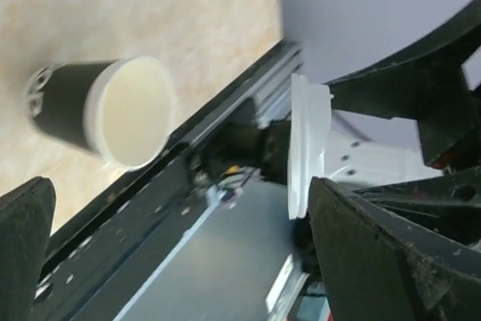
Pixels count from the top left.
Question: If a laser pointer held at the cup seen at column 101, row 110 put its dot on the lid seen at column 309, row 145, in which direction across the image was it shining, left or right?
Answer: right

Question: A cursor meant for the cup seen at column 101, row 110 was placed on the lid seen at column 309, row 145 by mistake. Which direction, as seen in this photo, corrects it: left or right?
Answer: left

